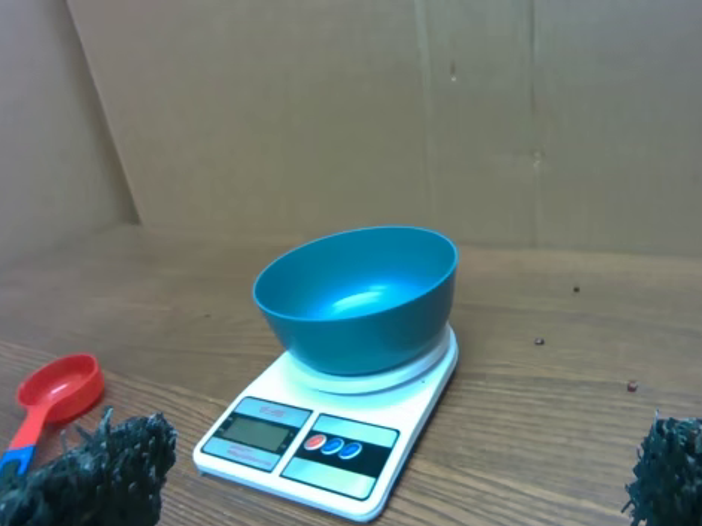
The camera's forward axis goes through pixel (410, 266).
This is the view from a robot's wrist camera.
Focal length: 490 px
[request] Describe the display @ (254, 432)'s position with the gripper's fingertips as the reference point: three values x, y, z in millimetres, camera axes x right, y down, z forward.
[reply] [-116, 90, 264]
